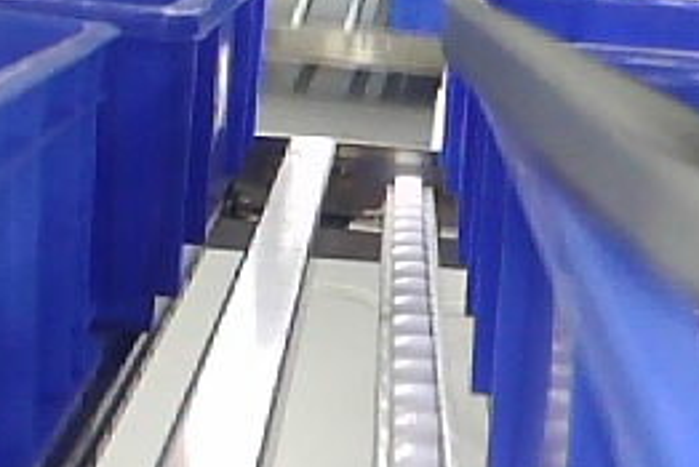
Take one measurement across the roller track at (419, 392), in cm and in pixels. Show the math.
True size ≈ 3.4 cm
Opposite edges: (377, 392), (446, 392)
Apparent size = 446 - 377 = 69 px
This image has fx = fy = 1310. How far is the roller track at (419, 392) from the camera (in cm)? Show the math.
Depth = focal length * true size / apparent size = 1310 * 3.4 / 69 = 64.6 cm
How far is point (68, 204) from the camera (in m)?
0.552
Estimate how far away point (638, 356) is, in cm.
22.1
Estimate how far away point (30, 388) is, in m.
0.527
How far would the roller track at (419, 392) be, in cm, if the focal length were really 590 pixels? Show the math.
Depth = focal length * true size / apparent size = 590 * 3.4 / 69 = 29.1 cm
